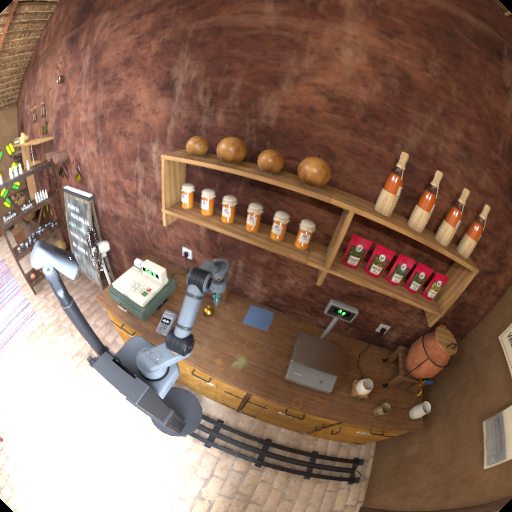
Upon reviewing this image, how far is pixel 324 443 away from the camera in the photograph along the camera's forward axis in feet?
4.490

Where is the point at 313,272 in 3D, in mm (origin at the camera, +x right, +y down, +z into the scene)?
(345, 99, 1241)

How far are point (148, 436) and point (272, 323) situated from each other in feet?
4.969

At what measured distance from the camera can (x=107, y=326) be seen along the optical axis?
1.929m

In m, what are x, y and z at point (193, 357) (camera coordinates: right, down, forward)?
(-0.368, 0.598, 1.118)

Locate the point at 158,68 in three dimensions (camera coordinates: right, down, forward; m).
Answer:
(-0.613, -1.180, 0.866)

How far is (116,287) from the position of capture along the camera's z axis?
123.4cm

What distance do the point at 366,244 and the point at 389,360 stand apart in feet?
3.209

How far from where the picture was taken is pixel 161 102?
0.986 meters

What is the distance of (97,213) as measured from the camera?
1819 mm

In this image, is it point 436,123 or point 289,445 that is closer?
point 436,123

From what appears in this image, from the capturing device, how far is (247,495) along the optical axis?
92.4 cm

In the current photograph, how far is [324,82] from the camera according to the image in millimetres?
691

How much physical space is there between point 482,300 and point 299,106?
66.50 inches

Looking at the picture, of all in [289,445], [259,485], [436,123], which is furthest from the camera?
[289,445]

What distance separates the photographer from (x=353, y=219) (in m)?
1.007

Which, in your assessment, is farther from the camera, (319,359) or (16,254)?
(16,254)

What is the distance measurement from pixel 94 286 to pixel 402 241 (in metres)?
3.306

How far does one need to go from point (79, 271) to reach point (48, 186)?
1.385 metres

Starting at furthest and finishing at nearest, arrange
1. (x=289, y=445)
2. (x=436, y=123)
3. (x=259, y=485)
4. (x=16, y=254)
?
(x=16, y=254), (x=289, y=445), (x=259, y=485), (x=436, y=123)

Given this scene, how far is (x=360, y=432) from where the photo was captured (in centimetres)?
102.6

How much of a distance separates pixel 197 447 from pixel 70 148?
10.495 ft

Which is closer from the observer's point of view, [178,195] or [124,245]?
[178,195]
